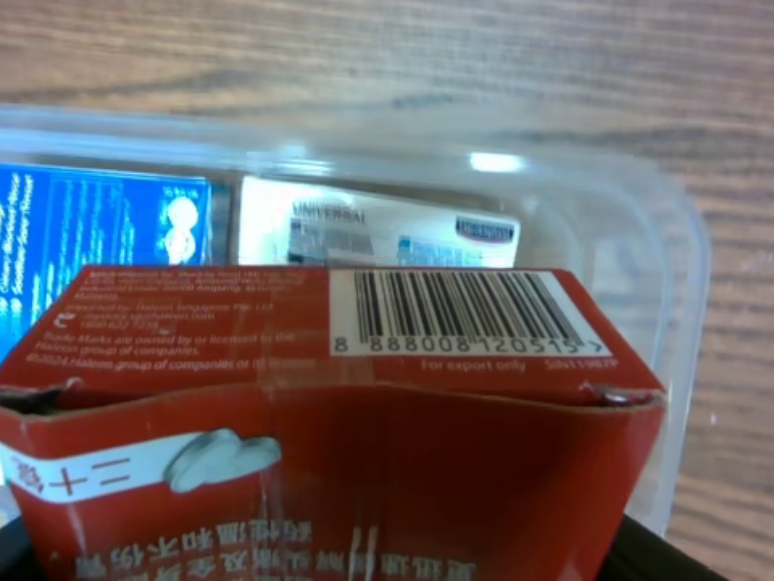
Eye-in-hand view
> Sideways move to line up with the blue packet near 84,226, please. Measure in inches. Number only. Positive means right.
-3.0
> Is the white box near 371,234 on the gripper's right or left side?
right
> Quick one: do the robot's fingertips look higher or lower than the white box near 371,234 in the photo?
lower
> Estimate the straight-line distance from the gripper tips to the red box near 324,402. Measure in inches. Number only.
1.8
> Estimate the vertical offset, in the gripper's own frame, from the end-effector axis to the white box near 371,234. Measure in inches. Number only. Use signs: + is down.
-0.8
